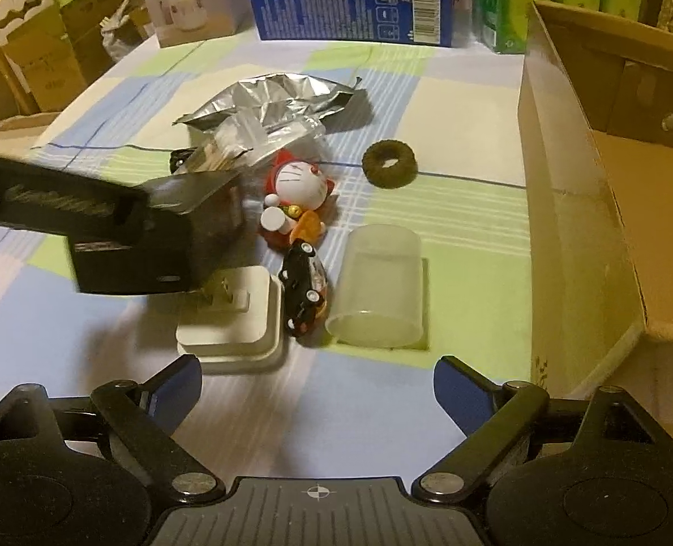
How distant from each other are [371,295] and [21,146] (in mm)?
1308

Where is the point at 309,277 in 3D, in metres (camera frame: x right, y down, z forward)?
(-0.016, 0.003, 0.251)

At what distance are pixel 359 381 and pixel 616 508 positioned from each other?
0.195 metres

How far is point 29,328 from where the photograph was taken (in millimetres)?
277

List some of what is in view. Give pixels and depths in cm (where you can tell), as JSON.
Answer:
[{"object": "white case", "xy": [234, 328], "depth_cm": 23.3}, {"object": "open cardboard box", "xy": [591, 237], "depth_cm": 15.0}, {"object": "black toy car", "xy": [305, 285], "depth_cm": 25.1}, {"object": "clear cup", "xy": [378, 288]}]

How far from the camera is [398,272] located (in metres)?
0.251

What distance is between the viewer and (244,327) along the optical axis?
233mm

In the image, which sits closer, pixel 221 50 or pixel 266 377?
pixel 266 377

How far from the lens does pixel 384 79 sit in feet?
1.461

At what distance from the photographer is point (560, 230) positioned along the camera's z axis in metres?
0.201

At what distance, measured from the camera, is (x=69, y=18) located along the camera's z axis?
0.879 m

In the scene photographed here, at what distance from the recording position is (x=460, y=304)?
10.38 inches

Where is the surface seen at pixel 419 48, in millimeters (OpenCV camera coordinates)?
(110, -289, 488)

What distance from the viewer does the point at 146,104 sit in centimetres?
47.1

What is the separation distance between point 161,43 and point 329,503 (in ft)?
2.387

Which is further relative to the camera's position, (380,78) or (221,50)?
(221,50)

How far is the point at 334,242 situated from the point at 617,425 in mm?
246

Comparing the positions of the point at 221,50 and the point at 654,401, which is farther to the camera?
the point at 221,50
